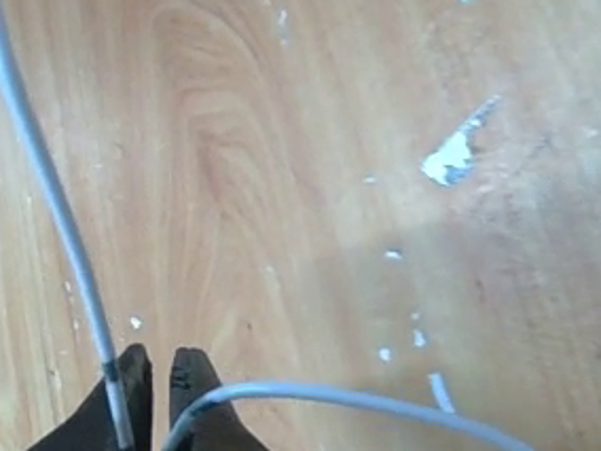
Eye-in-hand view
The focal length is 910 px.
Operator: How far from the camera would you say point (x=73, y=214) is?
A. 22.4cm
B. 12.5cm
Robot: A. 22.4cm
Operator: Need the farther of point (x=278, y=134) and point (x=464, y=433) from the camera.
A. point (x=278, y=134)
B. point (x=464, y=433)
Robot: A. point (x=278, y=134)
Operator: For this image, is point (x=489, y=77) less than 40cm away from the camera?
A. Yes
B. No
Robot: A. Yes
Operator: How far from the camera would you say point (x=519, y=303) is?
A. 15.5cm
B. 23.6cm
Robot: A. 15.5cm
Operator: What's the distance between point (x=464, y=28) and point (x=519, y=303)?
A. 13.2cm
B. 4.8cm
C. 2.9cm
D. 8.0cm
Robot: B. 4.8cm
